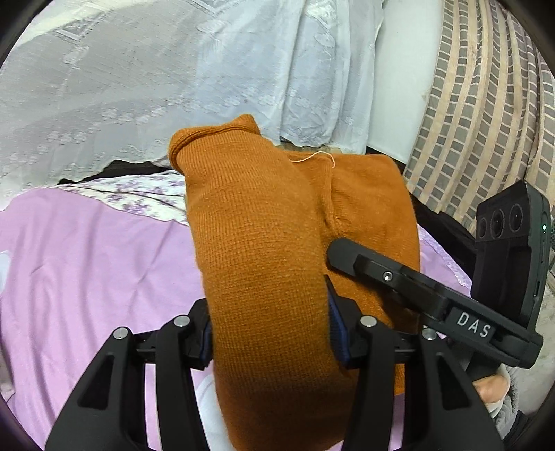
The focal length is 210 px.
Input: How much greater is the camera distance to pixel (373,101) than to pixel (172,77) (cm)? Roughly is fine.
Output: Roughly 32 cm.
Input: Can you measure pixel (95,198) to pixel (203,256) (cm)? Roughly is fine.
Output: About 55 cm apart.
Input: How do pixel (203,256) and pixel (289,98) compare, which is closer to the camera?
Output: Pixel (203,256) is closer to the camera.
Input: Let me know the depth of pixel (341,256). Answer in cm. Roughly is fine.
Output: About 11 cm from the camera.
Input: From pixel (172,77), how far is pixel (373,101) (cm)? Roughly is fine.
Output: 83 cm or so.
Input: please estimate depth for pixel (95,198)
Answer in cm. Roughly is fine.
Output: 41 cm, roughly.
Input: What distance is pixel (452,228) from the camera at (cm)? Roughly is fine.
Output: It's roughly 61 cm from the lens.
